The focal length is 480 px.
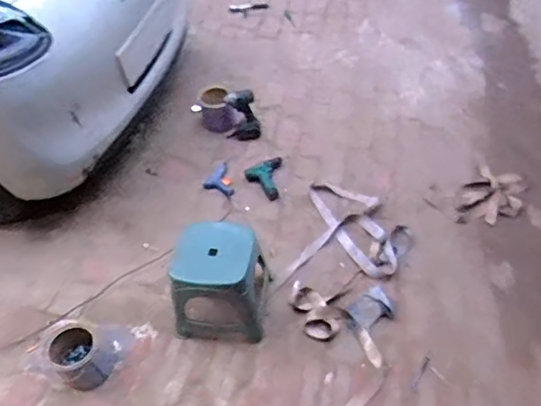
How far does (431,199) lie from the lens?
1.972m

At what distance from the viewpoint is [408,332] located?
1626 millimetres

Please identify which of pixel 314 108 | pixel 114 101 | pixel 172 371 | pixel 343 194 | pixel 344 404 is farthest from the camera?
pixel 314 108

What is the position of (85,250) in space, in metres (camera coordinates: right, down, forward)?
(-0.667, 0.181, 1.895)

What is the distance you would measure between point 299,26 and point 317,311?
1747 mm

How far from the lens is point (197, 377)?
164.3 cm

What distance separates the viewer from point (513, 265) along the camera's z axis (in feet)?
5.937

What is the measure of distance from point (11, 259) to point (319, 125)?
133.8 cm

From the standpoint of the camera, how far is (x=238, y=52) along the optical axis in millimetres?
2459

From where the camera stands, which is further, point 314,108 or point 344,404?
point 314,108

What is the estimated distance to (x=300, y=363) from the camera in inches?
62.00

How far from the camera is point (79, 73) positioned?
170.2 centimetres

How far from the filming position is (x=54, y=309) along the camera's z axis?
69.65 inches

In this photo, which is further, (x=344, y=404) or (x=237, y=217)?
(x=237, y=217)

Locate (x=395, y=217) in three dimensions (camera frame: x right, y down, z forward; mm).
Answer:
(517, 60, 1938)

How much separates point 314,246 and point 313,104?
79.3 centimetres

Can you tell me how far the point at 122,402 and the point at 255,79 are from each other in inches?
60.35

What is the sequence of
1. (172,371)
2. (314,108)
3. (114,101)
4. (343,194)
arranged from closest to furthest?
(172,371), (114,101), (343,194), (314,108)

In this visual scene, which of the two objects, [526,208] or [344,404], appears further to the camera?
[526,208]

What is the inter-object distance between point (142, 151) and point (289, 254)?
85.6 centimetres

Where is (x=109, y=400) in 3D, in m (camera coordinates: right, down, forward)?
(-0.501, 0.630, 1.581)

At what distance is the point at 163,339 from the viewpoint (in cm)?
167.8

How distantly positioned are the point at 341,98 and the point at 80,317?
1.468 meters
